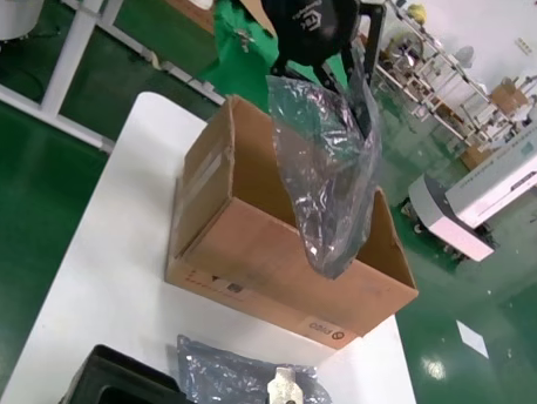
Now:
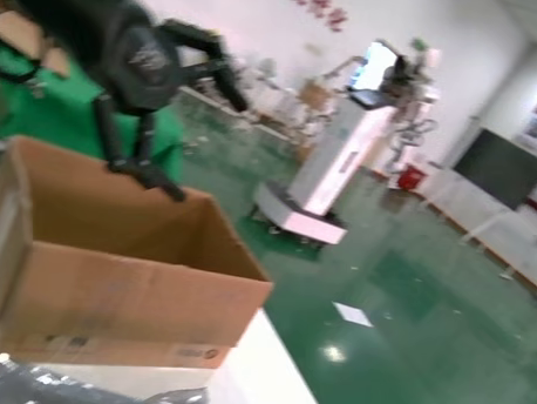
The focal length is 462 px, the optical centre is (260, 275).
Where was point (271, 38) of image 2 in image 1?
[480, 25]
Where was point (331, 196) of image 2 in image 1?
[490, 211]
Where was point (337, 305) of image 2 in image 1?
[458, 324]
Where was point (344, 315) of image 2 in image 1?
[462, 336]
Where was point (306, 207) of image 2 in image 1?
[460, 215]
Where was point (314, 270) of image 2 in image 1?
[445, 281]
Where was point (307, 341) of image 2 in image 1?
[417, 349]
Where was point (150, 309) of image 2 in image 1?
[303, 281]
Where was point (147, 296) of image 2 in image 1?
[304, 269]
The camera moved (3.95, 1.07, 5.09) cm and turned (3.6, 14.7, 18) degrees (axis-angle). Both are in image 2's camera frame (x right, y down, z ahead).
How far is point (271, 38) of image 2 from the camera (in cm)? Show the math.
Same point in image 1: (480, 25)
Lens distortion: small
Corrected for the turn = (480, 25) rotated by (-3.6, -14.7, -18) degrees = (272, 42)
Shift in y = 42 - 38 = 4 px, too small to triangulate
Depth by eye: about 667.8 cm
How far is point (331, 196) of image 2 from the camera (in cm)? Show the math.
Same point in image 1: (490, 211)
Lens distortion: small
Corrected for the turn = (490, 211) rotated by (-3.6, -14.7, -18) degrees = (333, 200)
Shift in y = 200 - 196 = 4 px, too small to triangulate
Depth by eye: about 346.7 cm
